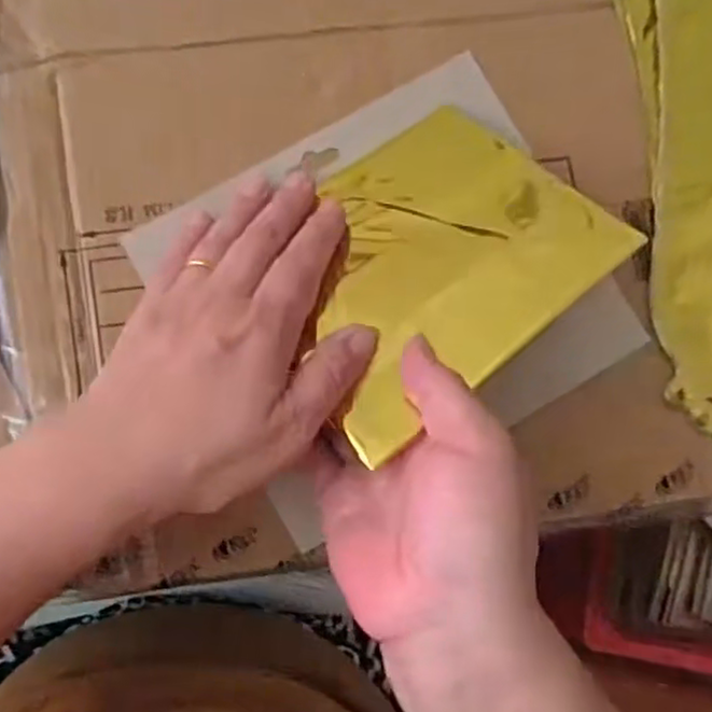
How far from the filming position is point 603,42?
0.394m

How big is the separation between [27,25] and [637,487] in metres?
0.359

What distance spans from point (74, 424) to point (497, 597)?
15.5 centimetres

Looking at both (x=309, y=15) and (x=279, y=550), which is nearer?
(x=279, y=550)

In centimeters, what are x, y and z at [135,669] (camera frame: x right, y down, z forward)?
(-11.8, 16.8, 37.4)

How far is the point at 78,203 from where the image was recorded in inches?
12.96

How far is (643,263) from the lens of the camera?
1.244 feet

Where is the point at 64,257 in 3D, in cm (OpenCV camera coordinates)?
(-13.3, -4.4, 32.4)

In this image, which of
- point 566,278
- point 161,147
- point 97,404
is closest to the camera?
point 97,404

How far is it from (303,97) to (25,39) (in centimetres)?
13.4

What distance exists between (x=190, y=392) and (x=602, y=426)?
201 mm

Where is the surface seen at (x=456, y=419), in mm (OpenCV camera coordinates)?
(33, 22, 260)

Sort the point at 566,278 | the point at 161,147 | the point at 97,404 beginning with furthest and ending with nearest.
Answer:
the point at 161,147
the point at 566,278
the point at 97,404

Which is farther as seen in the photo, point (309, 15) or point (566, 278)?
point (309, 15)

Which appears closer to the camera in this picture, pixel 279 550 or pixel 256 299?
pixel 256 299

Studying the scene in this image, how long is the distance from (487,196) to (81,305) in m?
0.183

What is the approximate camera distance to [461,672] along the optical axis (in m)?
0.240

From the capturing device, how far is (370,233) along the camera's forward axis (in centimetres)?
32.5

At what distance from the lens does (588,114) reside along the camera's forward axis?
390 millimetres

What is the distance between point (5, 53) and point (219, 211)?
129 millimetres

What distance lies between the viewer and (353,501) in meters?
0.295

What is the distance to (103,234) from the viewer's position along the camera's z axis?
0.330 metres

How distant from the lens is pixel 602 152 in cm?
38.8
